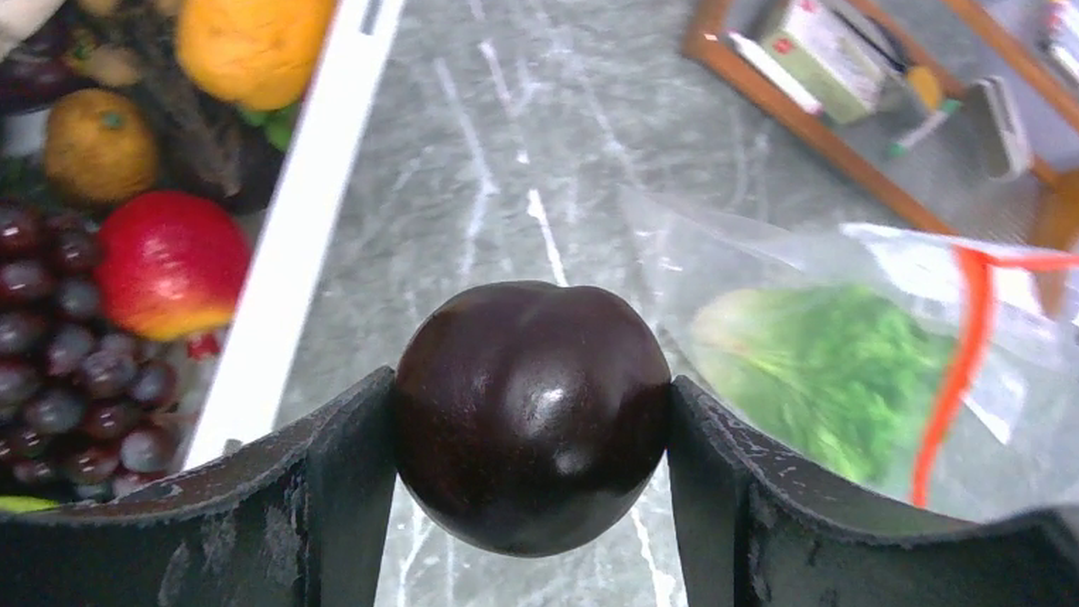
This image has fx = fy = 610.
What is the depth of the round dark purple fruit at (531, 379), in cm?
12.5
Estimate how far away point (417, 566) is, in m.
0.37
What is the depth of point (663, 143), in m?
0.50
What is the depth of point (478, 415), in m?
0.11
